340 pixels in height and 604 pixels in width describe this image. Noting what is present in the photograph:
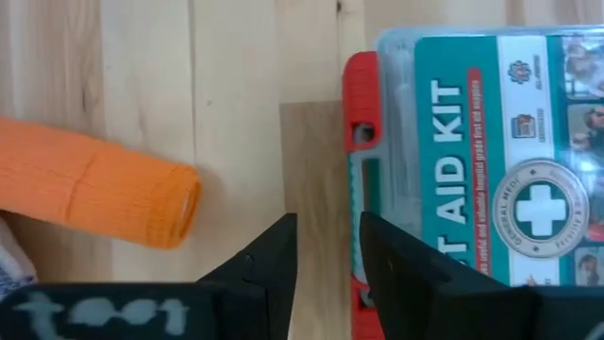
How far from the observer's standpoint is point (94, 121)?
0.483 feet

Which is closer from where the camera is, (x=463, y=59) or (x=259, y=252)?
(x=259, y=252)

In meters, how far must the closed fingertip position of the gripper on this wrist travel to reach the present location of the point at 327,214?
0.04

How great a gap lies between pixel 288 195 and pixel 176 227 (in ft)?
0.17

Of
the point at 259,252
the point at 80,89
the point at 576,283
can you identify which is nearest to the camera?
the point at 259,252

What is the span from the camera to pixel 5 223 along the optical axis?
135 mm

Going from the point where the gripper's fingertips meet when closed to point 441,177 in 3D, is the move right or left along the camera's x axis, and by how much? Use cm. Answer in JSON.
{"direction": "right", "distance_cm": 3.7}

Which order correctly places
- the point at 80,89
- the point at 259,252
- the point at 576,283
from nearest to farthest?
the point at 259,252 < the point at 576,283 < the point at 80,89

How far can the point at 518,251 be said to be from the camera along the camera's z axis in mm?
104

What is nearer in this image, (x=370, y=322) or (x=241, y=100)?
(x=370, y=322)

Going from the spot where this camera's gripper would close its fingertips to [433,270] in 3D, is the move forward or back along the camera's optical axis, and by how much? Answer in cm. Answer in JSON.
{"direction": "back", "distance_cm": 4.5}

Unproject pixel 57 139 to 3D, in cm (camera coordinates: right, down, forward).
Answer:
(-10.2, -1.4, 12.5)

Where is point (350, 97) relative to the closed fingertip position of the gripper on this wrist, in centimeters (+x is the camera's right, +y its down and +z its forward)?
(0.7, -4.7, 0.5)

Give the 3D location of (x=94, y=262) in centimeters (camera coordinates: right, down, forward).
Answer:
(-10.1, 4.3, 14.5)

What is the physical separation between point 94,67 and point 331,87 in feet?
0.38

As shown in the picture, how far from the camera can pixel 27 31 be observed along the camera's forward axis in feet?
0.48

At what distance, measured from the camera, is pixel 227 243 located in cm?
14.8

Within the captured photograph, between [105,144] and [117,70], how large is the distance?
0.141 ft

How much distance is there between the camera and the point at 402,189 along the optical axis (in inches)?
4.23

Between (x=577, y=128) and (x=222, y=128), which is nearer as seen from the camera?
(x=577, y=128)

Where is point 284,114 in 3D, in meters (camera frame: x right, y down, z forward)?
(-0.010, -0.029, 0.151)

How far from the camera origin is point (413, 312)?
0.07 metres

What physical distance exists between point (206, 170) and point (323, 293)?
83 millimetres

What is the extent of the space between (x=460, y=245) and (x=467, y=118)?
44 millimetres

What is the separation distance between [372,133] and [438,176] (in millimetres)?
28

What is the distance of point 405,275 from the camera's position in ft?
0.23

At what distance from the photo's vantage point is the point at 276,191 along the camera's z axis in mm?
150
